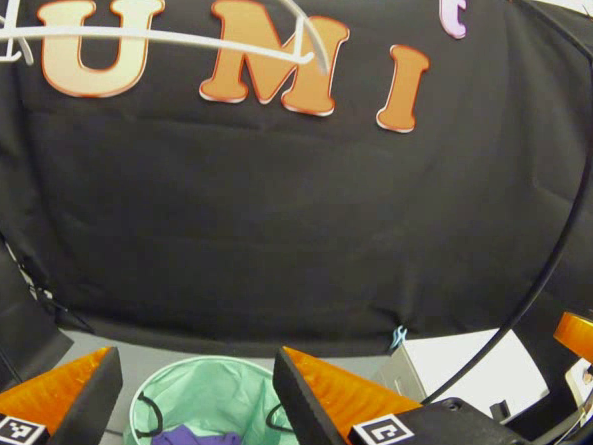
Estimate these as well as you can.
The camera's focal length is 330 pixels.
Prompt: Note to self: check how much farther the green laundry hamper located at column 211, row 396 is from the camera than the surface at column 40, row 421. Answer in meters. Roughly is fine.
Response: 0.67 m.

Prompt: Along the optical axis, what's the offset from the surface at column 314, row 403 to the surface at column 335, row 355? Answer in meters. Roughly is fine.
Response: 1.22 m.

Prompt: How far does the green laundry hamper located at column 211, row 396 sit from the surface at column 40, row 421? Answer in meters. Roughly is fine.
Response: 0.82 m.

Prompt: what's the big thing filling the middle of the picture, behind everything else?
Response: it's a black sheet hung up like a backdrop.

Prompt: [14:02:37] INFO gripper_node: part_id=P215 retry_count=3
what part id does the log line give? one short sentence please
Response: the part id is P215.

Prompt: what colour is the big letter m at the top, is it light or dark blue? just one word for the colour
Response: orange

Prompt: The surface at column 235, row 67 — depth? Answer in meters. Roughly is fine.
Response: 0.69 m.

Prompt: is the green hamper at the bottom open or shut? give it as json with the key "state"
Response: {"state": "open"}

